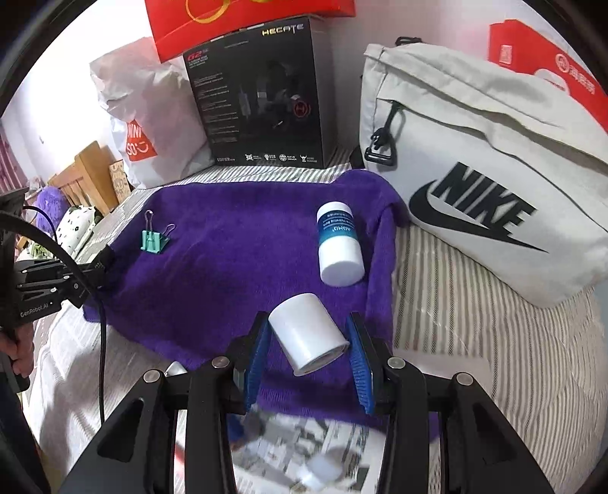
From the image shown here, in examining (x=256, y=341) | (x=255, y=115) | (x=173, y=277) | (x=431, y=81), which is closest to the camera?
(x=256, y=341)

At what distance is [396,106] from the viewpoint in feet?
0.572

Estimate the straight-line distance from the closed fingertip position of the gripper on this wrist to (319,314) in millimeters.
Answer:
28

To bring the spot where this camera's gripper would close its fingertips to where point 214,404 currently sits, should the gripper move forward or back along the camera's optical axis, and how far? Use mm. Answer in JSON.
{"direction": "back", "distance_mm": 76}

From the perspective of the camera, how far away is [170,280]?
0.222 m

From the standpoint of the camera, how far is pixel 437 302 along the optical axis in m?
0.181

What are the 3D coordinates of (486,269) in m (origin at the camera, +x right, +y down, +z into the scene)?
(0.186, 0.012, 0.193)

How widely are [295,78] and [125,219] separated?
376 millimetres

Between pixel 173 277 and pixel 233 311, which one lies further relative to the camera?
pixel 173 277

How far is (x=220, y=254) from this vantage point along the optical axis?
0.782ft

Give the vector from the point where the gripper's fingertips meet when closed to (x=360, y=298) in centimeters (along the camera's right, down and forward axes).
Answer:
(4.1, -0.3, 5.7)

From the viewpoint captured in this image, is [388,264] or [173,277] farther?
[173,277]

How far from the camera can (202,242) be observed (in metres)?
0.254

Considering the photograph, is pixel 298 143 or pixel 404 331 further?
pixel 298 143

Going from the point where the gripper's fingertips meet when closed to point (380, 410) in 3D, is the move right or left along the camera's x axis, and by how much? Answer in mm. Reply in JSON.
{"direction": "right", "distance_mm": 22}

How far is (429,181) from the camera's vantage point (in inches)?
7.29

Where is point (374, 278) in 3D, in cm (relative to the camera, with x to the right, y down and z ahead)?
(4.9, 1.5, 17.0)

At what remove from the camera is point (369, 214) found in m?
0.220

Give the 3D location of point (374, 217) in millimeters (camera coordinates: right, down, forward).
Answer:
(62, -39, 214)

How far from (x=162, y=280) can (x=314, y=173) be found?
0.834 ft

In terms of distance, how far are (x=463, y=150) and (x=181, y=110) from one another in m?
0.401

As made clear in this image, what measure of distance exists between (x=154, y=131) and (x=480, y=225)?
448 millimetres

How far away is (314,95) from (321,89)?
1.9 centimetres

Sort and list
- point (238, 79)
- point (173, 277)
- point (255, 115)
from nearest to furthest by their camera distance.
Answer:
1. point (173, 277)
2. point (238, 79)
3. point (255, 115)

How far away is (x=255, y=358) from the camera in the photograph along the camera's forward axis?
3.15 inches

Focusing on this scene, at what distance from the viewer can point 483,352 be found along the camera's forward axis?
14.3 cm

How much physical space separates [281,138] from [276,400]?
32.9 cm
